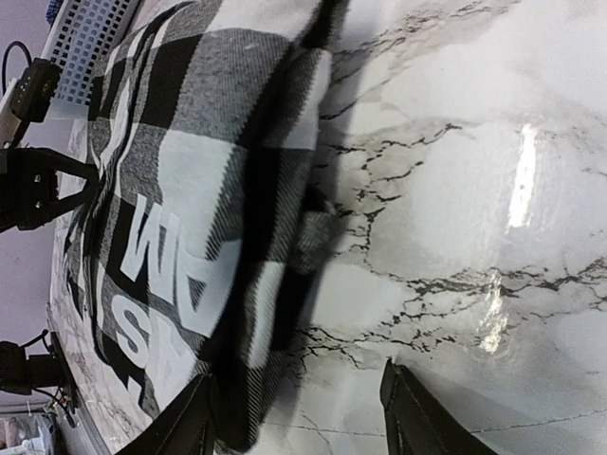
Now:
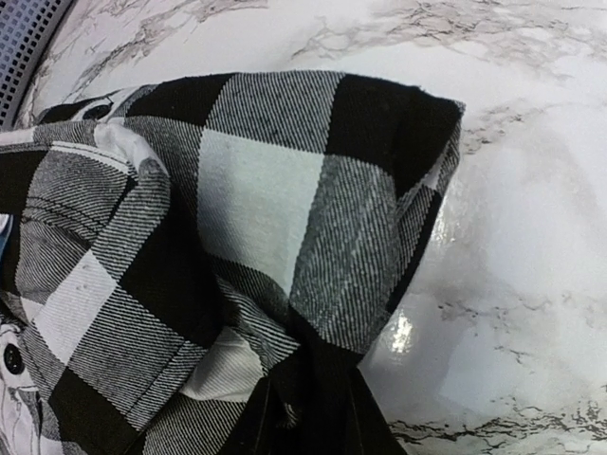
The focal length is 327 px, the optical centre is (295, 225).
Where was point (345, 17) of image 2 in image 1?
out of view
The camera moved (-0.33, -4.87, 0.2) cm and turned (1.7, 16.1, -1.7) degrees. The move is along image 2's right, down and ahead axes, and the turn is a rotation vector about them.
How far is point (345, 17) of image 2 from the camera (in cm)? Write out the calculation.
Match in image 1: out of view, so can't triangulate
Depth by eye ~ 12.0 cm
